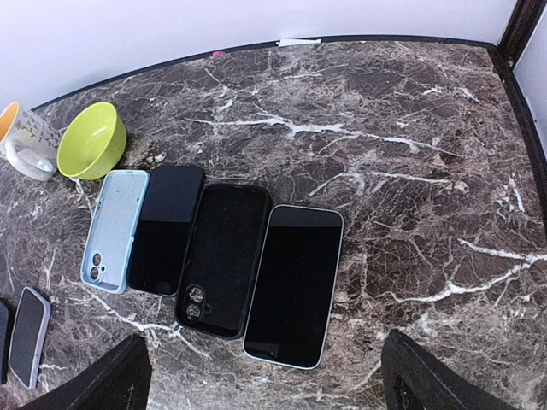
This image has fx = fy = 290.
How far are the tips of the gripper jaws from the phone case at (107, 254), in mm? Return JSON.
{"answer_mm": 294}
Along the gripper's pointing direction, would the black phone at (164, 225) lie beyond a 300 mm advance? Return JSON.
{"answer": false}
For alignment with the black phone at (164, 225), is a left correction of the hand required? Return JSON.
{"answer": true}
